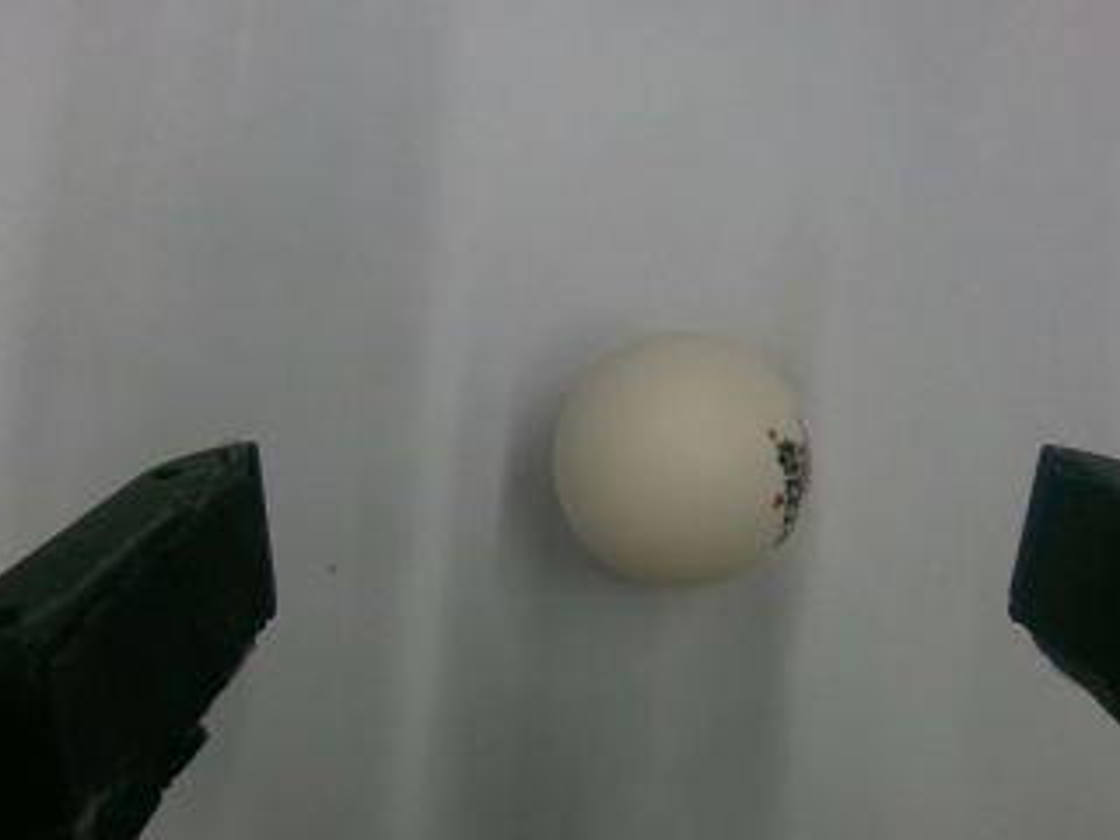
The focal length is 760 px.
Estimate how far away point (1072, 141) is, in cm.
14.4
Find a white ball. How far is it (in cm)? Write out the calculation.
Position in the image: (680, 439)
Opposite edges: (554, 462), (810, 462)
Span in pixels = 810 - 554 = 256 px
Actual span ~ 3.8 cm
Distance = focal length * actual span / span in pixels = 760 * 3.8 / 256 = 11.3 cm
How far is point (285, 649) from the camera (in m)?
0.146
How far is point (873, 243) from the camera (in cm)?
14.5
